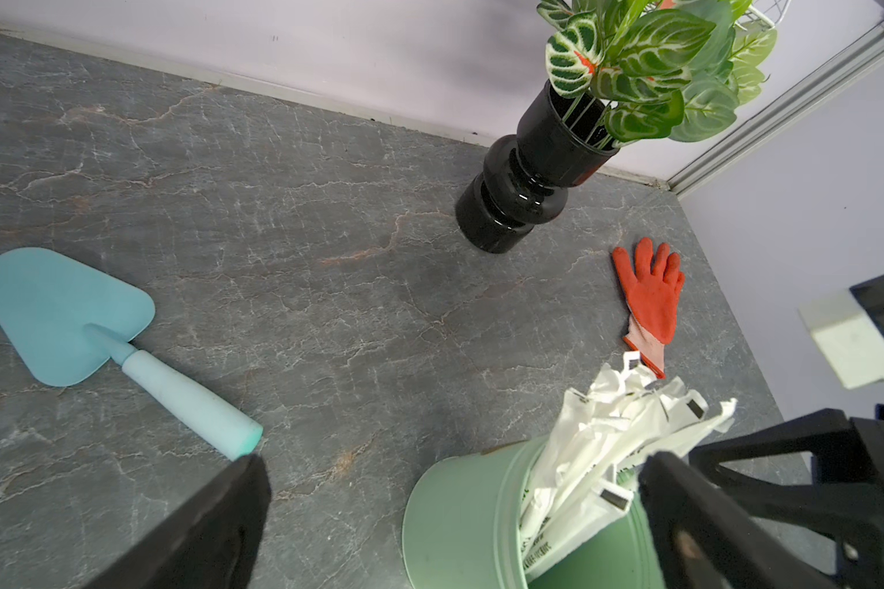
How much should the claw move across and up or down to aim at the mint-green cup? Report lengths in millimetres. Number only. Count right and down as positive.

(9, 162)

